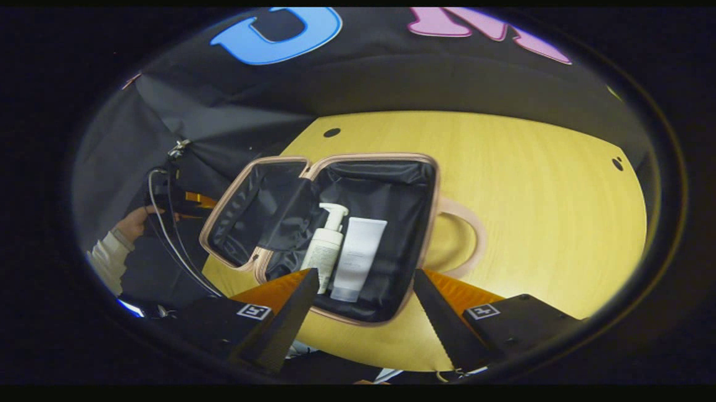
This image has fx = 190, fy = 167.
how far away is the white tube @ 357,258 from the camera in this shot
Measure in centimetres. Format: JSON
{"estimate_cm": 27.3}
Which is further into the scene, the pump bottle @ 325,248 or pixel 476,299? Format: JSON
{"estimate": "pump bottle @ 325,248"}
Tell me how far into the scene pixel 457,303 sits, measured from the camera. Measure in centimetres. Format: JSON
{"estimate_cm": 7.8}
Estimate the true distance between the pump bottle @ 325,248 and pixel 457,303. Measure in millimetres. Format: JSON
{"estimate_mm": 224}
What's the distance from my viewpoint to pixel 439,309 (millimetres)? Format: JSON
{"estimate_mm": 81}
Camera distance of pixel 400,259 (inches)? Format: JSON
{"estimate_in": 10.0}
